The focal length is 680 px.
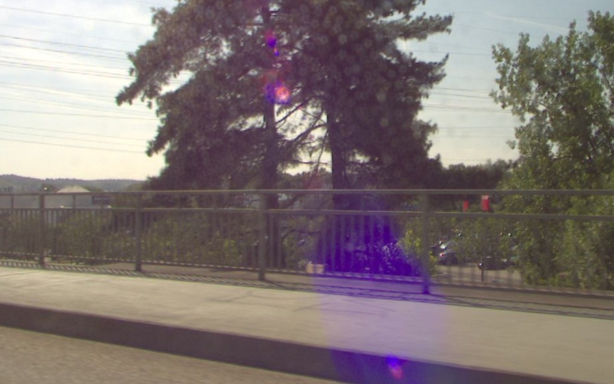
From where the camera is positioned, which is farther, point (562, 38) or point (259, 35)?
point (562, 38)

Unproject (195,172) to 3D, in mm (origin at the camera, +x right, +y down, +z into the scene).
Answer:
(-2372, -400, 14670)

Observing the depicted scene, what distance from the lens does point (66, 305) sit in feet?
24.9

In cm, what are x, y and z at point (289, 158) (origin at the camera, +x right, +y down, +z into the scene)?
(-48, -91, 1907)

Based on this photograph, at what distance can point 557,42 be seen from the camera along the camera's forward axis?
40.5m

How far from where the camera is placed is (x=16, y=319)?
7782 millimetres

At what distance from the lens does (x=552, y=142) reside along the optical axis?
154ft

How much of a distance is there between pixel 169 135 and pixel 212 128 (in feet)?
7.57

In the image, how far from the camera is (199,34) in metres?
16.0

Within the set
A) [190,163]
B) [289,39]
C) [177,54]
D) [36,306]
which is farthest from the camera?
[289,39]

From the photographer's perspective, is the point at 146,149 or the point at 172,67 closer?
the point at 146,149

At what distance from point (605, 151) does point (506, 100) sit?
12.4 m

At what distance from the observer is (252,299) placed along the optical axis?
7910mm

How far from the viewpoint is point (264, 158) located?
16.6 metres

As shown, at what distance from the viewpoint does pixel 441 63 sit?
20529 mm

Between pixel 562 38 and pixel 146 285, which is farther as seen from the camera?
pixel 562 38

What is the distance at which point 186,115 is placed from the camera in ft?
46.0

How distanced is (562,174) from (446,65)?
22.8 meters

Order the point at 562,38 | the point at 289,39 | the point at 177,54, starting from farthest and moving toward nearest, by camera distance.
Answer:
the point at 562,38 > the point at 289,39 > the point at 177,54

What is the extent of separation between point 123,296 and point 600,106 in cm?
4241

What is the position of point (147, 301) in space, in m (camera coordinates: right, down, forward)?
(-1.81, 1.19, 7.86)

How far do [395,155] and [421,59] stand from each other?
242 cm

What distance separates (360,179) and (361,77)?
530 cm
